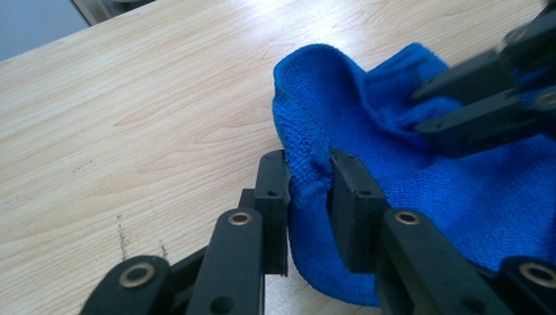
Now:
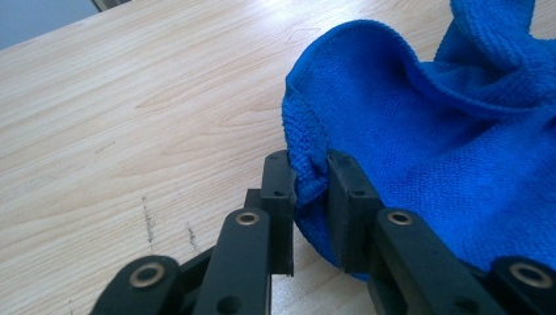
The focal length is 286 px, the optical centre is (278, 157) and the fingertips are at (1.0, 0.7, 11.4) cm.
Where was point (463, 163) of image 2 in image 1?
[421, 179]
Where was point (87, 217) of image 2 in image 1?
[62, 237]
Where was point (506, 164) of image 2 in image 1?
[463, 179]
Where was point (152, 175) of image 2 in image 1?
[128, 193]
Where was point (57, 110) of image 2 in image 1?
[35, 130]
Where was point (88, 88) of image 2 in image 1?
[67, 107]
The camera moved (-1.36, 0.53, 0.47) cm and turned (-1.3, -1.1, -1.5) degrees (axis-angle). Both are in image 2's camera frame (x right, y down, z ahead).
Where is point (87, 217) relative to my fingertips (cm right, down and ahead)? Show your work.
In image 1: (62, 237)
Lens distortion: small
Corrected for the turn = (62, 237) rotated by (1.3, 1.1, 1.5) degrees = (70, 223)
Disparity in x = 70 - 87 = -17 px
Pixels from centre = 70 - 278 = -208 px
Depth = (focal length · move right - pixels from centre · move ahead) / disparity = (286 · (-1.36) - (-208) · 0.47) / (-17) = (-388.96 - (-97.76)) / (-17) = -291.2 / (-17) = 17.1 cm
Right of the camera ≈ -11.6 cm
Down from the camera ≈ 3.6 cm
From the fingertips = (right, down, depth) - fingertips = (-11.6, 3.6, 17.1) - (1.0, 0.7, 11.4) = (-12.6, 2.9, 5.7) cm
Between the fingers? no
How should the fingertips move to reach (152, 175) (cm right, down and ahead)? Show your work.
In image 1: (128, 193)
Lens distortion: small
Corrected for the turn = (128, 193) rotated by (1.3, 1.1, 1.5) degrees = (134, 182)
Disparity in x = 134 - 152 = -18 px
Pixels from centre = 134 - 278 = -144 px
Depth = (focal length · move right - pixels from centre · move ahead) / disparity = (286 · (-1.36) - (-144) · 0.47) / (-18) = (-388.96 - (-67.68)) / (-18) = -321.28 / (-18) = 17.8 cm
Right of the camera = (x - centre x) · depth / focal length = (152 - 278) · 17.8 / 286 = -7.8 cm
Down from the camera = (y - centre y) · depth / focal length = (175 - 157) · 17.8 / 286 = 1.1 cm
From the fingertips = (right, down, depth) - fingertips = (-7.8, 1.1, 17.8) - (1.0, 0.7, 11.4) = (-8.8, 0.4, 6.4) cm
Between the fingers? no
